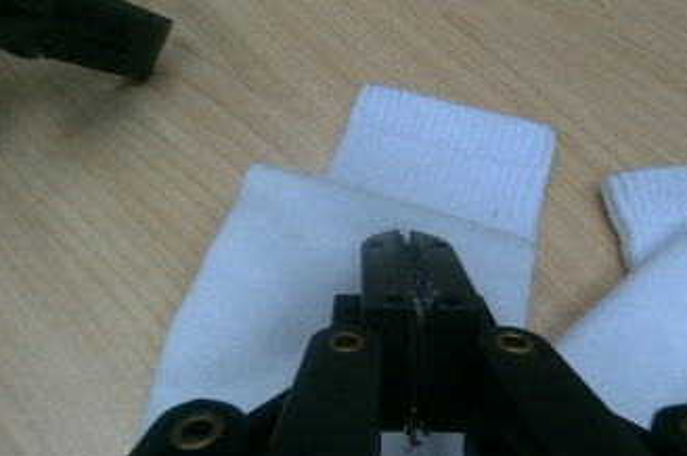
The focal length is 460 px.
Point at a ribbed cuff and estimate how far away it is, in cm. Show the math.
Pixel: (434, 151)
Edges: (349, 124), (543, 184)
Size in the image = sqrt((543 - 349)**2 + (184 - 124)**2) = 203 px
Actual size ~ 7.2 cm
Distance from the camera = focal length * actual size / size in the image = 460 * 7.2 / 203 = 16.3 cm
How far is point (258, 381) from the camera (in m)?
0.121
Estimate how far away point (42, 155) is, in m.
0.155
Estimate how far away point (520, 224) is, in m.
0.151
